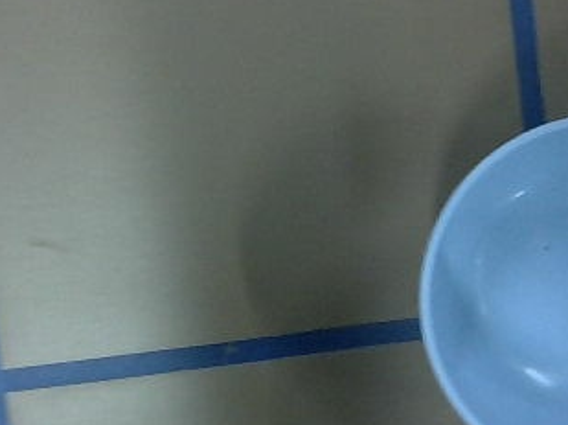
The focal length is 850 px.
Prompt: Depth estimate for the point at x=453, y=389, please. (Unit: cm) A rough figure will do.
Response: 31 centimeters

Prompt: Need depth of the point at x=434, y=195 from the camera. (Unit: cm) A rough figure will do.
Response: 36 centimeters

Prompt: What's the z-distance of the point at x=412, y=83 from the camera? (Unit: cm) A rough figure will do.
Response: 35 centimeters

